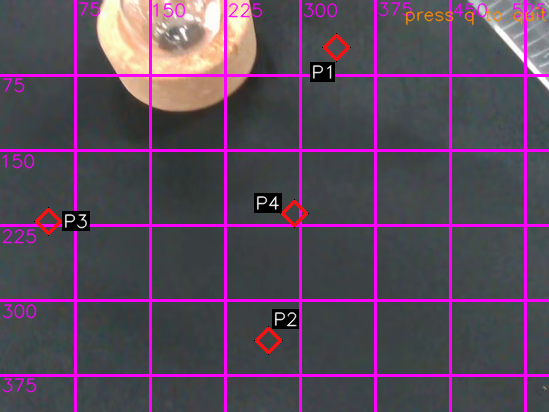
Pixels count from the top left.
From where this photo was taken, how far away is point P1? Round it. 11 inches
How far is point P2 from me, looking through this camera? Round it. 9 inches
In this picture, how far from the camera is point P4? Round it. 10 inches
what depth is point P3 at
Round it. 10 inches
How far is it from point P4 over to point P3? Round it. 5 inches
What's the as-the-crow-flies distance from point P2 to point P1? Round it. 6 inches
